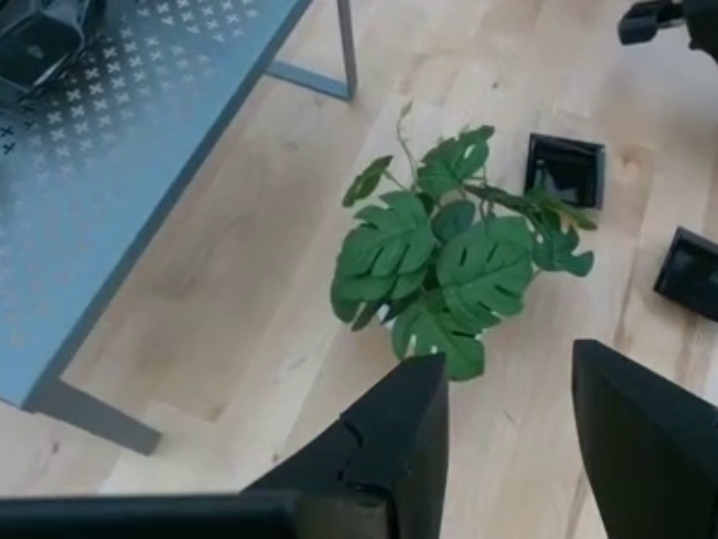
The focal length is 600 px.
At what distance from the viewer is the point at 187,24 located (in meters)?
0.347

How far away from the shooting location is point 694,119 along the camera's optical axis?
0.485 meters

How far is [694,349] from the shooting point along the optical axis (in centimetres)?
40.1

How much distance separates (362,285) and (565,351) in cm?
18.1

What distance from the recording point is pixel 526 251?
0.305 metres

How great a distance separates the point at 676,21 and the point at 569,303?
248mm

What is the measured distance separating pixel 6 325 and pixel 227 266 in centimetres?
18.7

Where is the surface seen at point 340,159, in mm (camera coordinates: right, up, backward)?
(-13, 88, -488)

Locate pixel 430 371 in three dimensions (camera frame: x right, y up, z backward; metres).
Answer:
(0.011, -0.016, -0.091)

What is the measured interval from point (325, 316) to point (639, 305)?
0.754 feet

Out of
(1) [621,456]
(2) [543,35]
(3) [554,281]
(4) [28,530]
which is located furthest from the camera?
(2) [543,35]

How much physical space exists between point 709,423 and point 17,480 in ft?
1.409

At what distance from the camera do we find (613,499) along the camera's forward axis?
8.3 centimetres

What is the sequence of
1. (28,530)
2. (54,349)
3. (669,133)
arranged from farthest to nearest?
(669,133) > (54,349) > (28,530)

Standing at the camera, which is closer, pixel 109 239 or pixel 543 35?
pixel 109 239

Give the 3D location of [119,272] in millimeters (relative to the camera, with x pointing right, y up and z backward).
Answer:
(-107, -1, -290)

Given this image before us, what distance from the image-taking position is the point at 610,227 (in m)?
0.446

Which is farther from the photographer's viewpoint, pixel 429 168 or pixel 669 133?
pixel 669 133

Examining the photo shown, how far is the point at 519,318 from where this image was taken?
42.1 cm

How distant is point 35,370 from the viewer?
0.878 ft

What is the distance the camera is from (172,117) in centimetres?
32.0

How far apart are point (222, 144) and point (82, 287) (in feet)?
0.798
